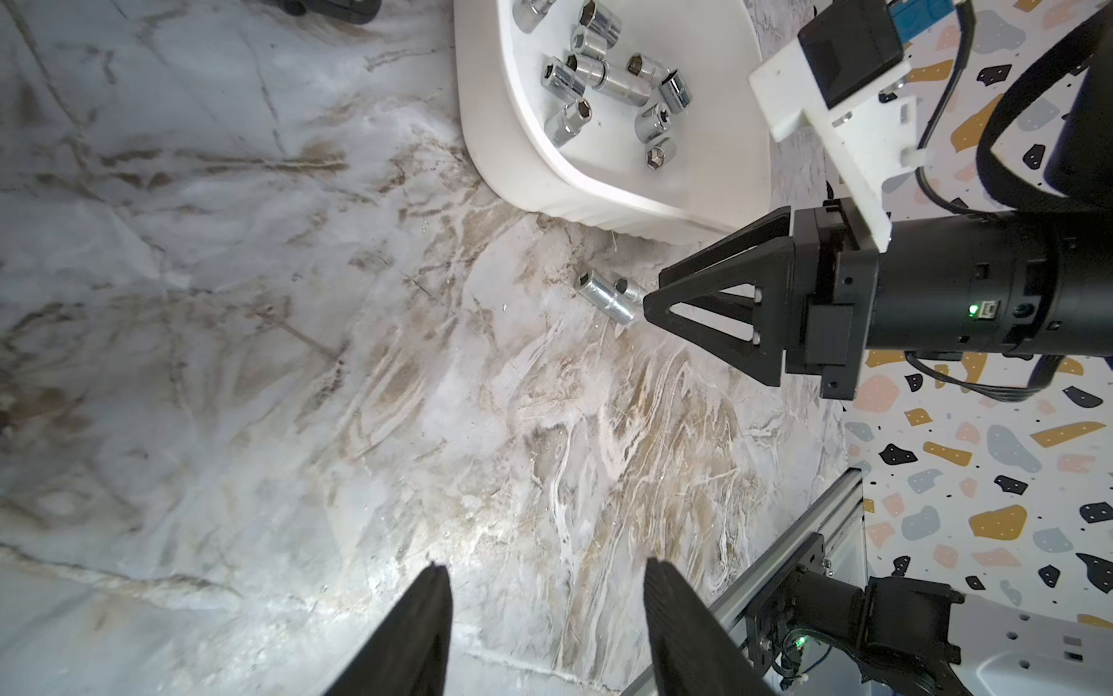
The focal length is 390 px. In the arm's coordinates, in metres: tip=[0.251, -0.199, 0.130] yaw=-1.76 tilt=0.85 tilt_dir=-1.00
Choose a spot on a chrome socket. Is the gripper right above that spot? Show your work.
Chrome socket: at (604, 294)
Where the gripper would land: (393, 492)
Gap right in the picture ≈ 0.127 m
Gap up in the picture ≈ 0.104 m
Picture right, in the arm's axes = (cos(yaw), sin(yaw)) = (cos(-1.76), sin(-1.76)) = (-0.188, -0.982)
Picture up, in the arm's axes = (-sin(yaw), cos(yaw)) = (0.982, -0.188)
Move = gap right · picture right + gap up · picture up = 0.127 · (-0.188, -0.982) + 0.104 · (0.982, -0.188) = (0.078, -0.144) m
New position = tip + move = (0.251, -0.199) + (0.078, -0.144) = (0.329, -0.343) m
Length of the move = √(0.078² + (-0.144)²) = 0.164 m
Lined up (within 0.02 m)? 0.164 ≥ 0.02, so no
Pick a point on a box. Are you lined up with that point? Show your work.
Box: at (542, 188)
Where the gripper would land: (393, 492)
Gap right in the picture ≈ 0.052 m
Gap up in the picture ≈ 0.137 m
Picture right, in the arm's axes = (cos(yaw), sin(yaw)) = (cos(-1.76), sin(-1.76)) = (-0.188, -0.982)
Picture up, in the arm's axes = (-sin(yaw), cos(yaw)) = (0.982, -0.188)
Move = gap right · picture right + gap up · picture up = 0.052 · (-0.188, -0.982) + 0.137 · (0.982, -0.188) = (0.125, -0.077) m
New position = tip + move = (0.251, -0.199) + (0.125, -0.077) = (0.376, -0.276) m
Length of the move = √(0.125² + (-0.077)²) = 0.147 m
Lined up (within 0.02 m)? 0.147 ≥ 0.02, so no
